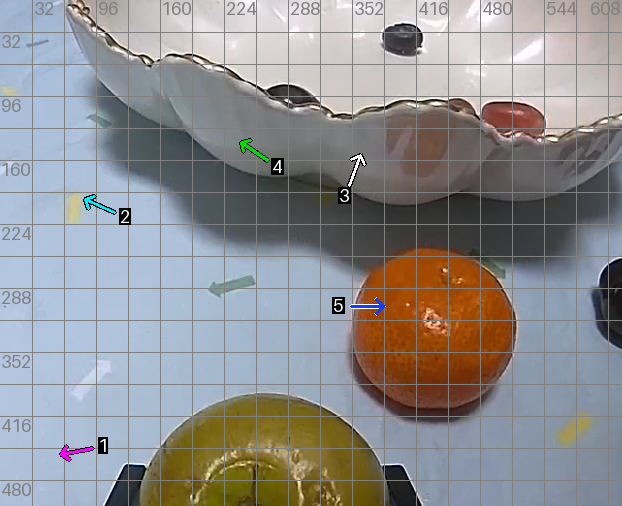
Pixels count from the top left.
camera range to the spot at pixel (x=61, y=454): 129 mm
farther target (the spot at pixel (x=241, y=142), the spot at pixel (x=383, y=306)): the spot at pixel (x=241, y=142)
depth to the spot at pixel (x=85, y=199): 200 mm
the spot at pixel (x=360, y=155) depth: 152 mm
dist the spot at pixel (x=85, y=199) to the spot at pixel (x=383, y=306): 125 mm
